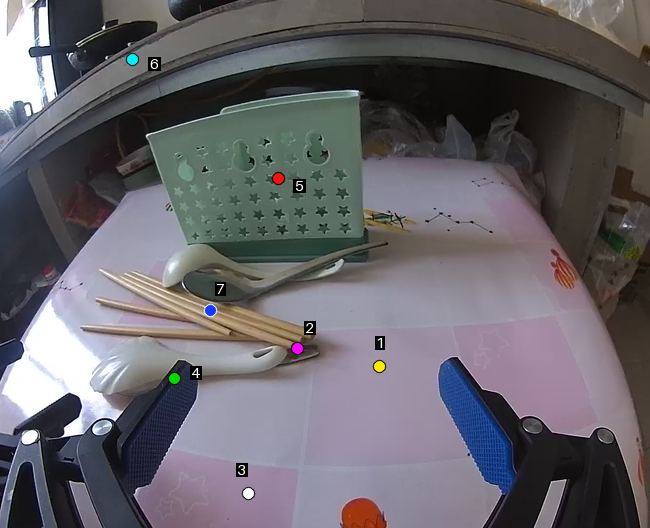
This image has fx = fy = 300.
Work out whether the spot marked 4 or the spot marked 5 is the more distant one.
the spot marked 5
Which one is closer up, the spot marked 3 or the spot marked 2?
the spot marked 3
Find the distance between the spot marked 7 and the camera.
21.8 cm
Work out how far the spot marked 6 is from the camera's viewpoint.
33.7 cm
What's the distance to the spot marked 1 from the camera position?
17.7 cm
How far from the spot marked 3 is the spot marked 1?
11.0 cm
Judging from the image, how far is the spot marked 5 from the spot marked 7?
11.5 cm
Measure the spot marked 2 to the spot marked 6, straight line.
53.0 cm
